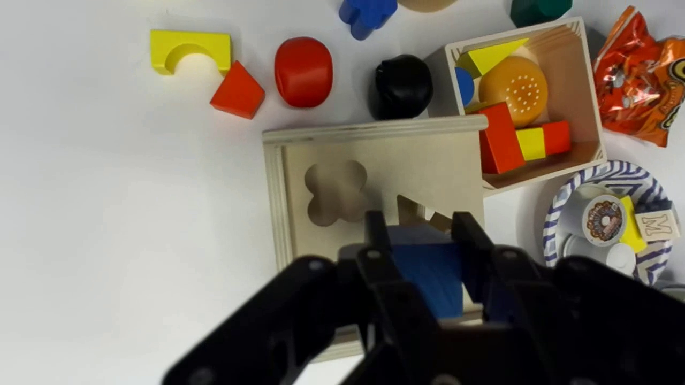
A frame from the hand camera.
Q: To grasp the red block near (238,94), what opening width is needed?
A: roughly 3.4 cm
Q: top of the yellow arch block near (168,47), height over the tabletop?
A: Its top is 2.9 cm up.
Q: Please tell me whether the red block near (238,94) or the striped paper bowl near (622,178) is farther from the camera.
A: The more distant is the striped paper bowl.
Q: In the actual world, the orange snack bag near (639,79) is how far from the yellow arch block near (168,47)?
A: Approximately 42.4 cm.
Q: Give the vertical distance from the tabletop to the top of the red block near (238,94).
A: Its top is 3.9 cm up.
